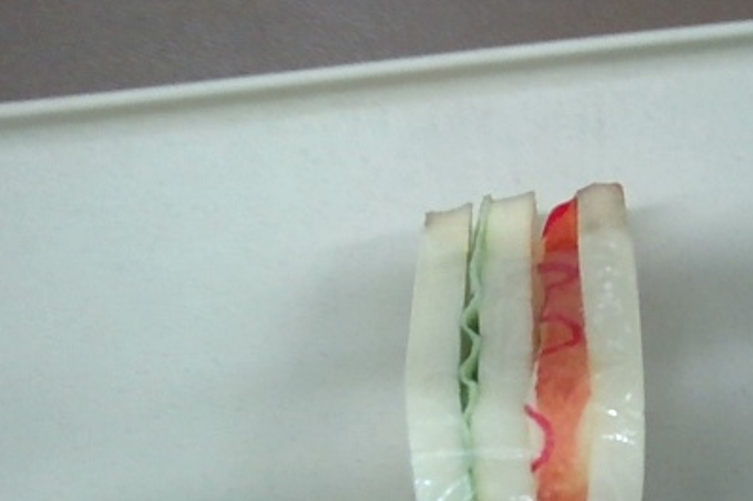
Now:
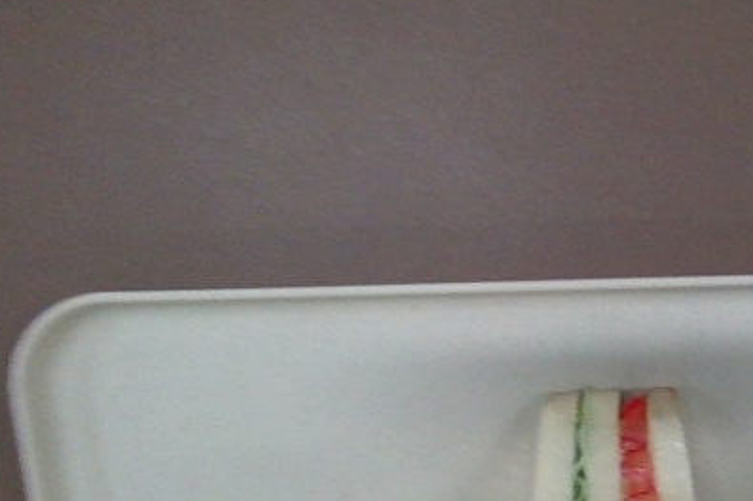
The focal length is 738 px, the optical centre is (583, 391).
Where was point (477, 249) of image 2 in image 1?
[295, 36]
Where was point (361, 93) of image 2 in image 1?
out of view
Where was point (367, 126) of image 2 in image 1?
out of view
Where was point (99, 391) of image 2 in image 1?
out of view
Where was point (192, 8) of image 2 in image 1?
out of view
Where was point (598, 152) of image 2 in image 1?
out of view
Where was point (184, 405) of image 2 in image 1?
out of view
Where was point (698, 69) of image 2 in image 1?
out of view
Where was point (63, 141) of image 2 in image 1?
out of view
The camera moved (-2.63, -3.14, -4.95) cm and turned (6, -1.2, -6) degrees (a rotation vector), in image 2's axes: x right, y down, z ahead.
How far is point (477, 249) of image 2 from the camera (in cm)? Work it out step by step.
Match in image 1: (295, 36)
Lens distortion: small
Corrected for the turn = (295, 36) rotated by (-6, 1.2, 6) degrees = (358, 104)
Disparity in y = 104 - 249 = -145 px
Pixels from centre = 104 - 391 = -287 px
Depth = (focal length · move down - pixels from centre · move ahead) / disparity = (738 · (-3.14) - (-287) · (-4.95)) / (-145) = (-2317.32 - 1420.65) / (-145) = -3737.97 / (-145) = 25.8 cm
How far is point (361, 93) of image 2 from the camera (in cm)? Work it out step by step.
Match in image 1: out of view, so can't triangulate
Estimated depth ≈ 24.3 cm
